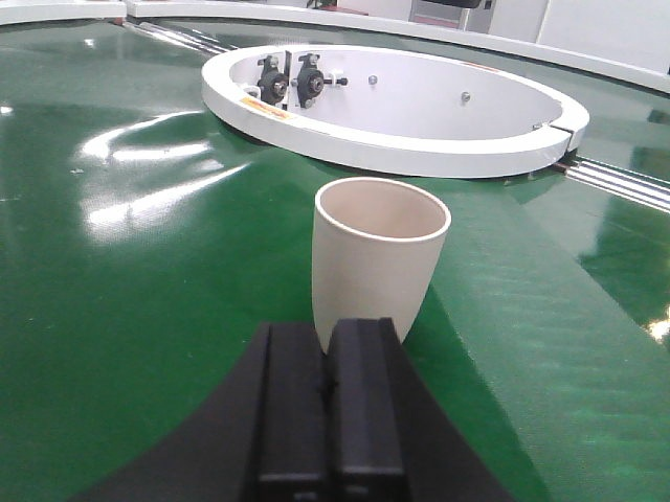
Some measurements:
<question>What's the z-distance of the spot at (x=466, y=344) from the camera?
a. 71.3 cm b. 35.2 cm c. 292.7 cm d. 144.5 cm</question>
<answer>b. 35.2 cm</answer>
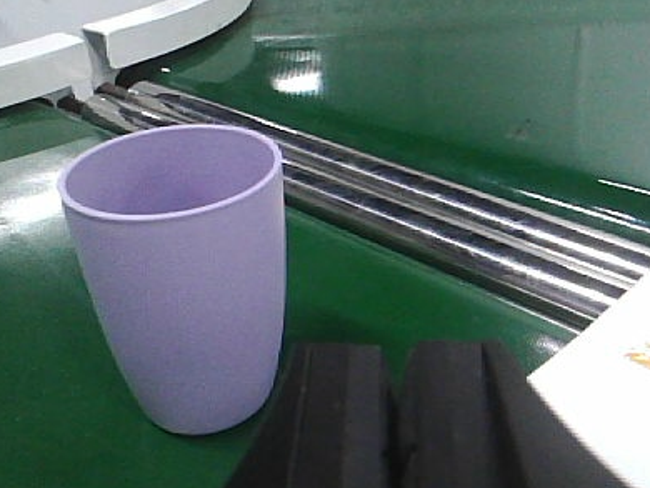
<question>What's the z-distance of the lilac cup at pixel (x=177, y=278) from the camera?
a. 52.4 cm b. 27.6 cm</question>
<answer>b. 27.6 cm</answer>
